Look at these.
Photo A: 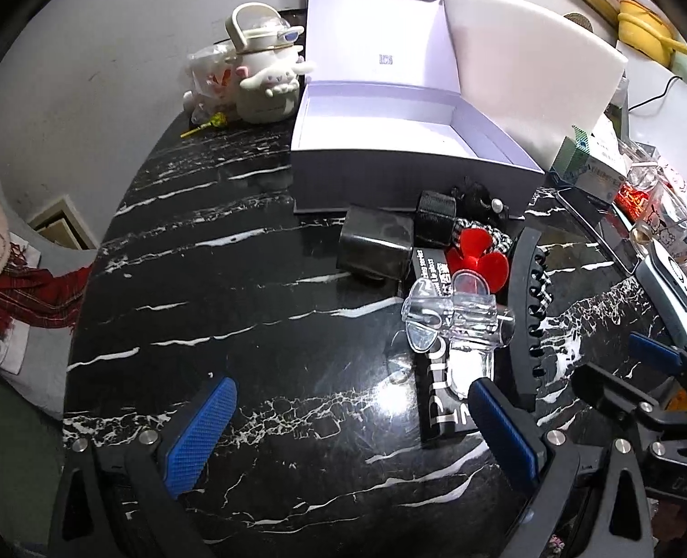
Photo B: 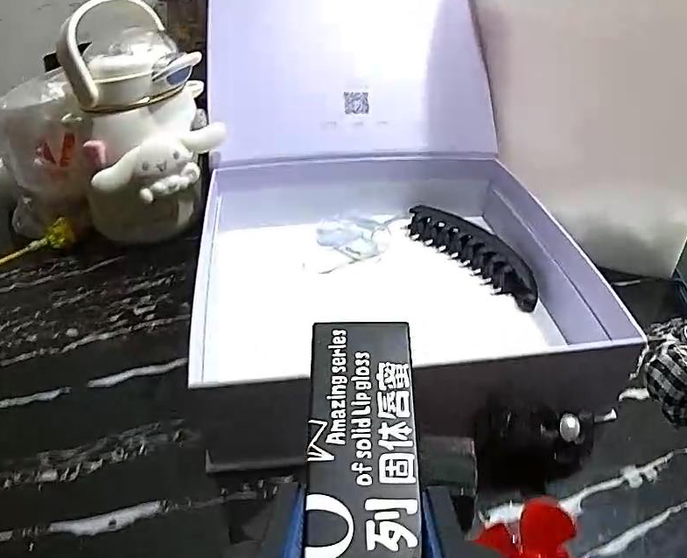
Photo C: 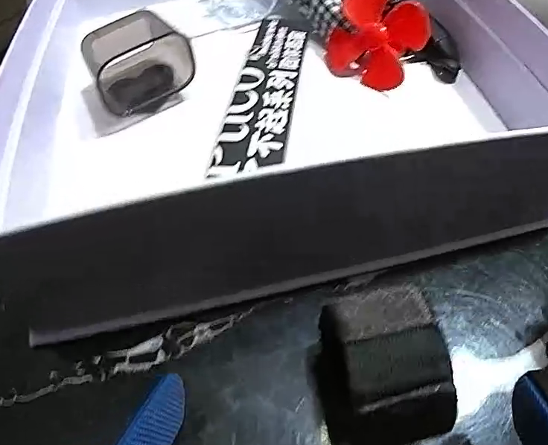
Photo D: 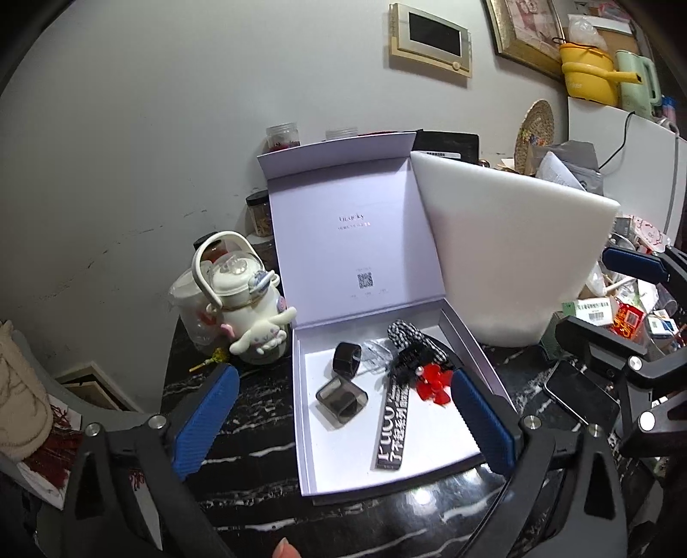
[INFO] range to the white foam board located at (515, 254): 267 mm
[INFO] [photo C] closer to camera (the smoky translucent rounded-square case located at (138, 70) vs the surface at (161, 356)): the surface at (161, 356)
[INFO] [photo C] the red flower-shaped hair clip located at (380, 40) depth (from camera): 203 mm
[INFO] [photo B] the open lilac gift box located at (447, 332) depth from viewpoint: 326 mm
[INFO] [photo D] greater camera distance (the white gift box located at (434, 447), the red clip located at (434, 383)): the red clip
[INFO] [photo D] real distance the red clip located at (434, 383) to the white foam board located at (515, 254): 185 mm
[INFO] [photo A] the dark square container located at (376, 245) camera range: 162 mm
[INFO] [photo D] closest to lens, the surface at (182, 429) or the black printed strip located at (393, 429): the surface at (182, 429)
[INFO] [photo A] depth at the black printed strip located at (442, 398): 121 mm
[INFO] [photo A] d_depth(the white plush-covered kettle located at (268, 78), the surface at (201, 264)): 83 mm
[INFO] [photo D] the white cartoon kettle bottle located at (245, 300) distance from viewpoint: 307 mm
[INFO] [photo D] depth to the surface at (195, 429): 68 mm
